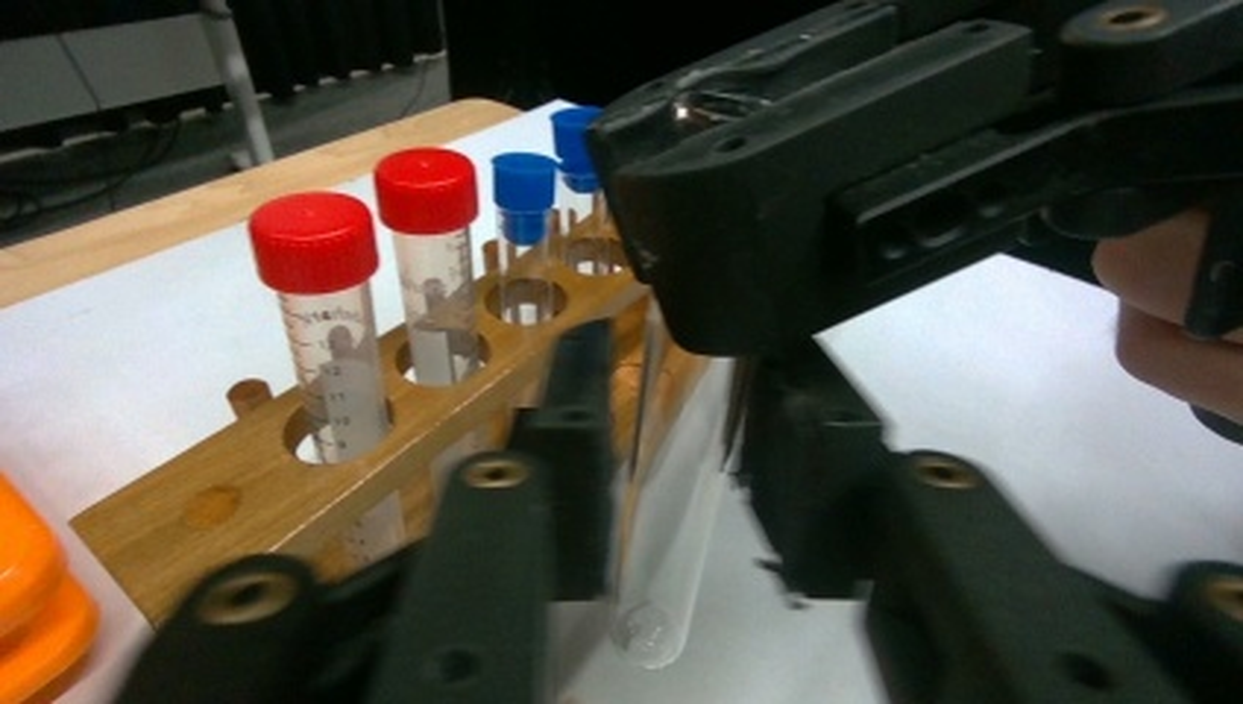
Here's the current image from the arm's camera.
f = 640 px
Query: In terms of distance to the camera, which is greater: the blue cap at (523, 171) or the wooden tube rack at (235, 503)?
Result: The blue cap.
